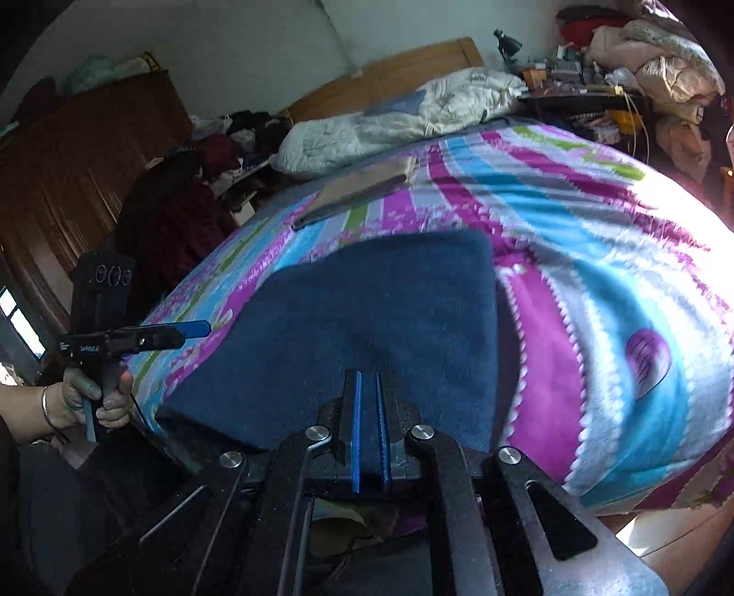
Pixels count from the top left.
**What depth would a depth sensor at the camera report for point [436, 300]? Tell me briefly.**
About 22.0 cm.

**How far off is point [314, 165] from whoever took this picture? Tell me briefly.**
Close to 141.4 cm.

**How far does point [533, 261] sit from point [314, 165]? Tell me briefly.**
146.1 cm or so.

**Which is the more faraway one, point [536, 295] or point [533, 261]? Answer in a sentence.**
Point [533, 261] is farther.

**Camera-to-point [424, 154] range? Tell me briefly.**
85.2 cm or so.

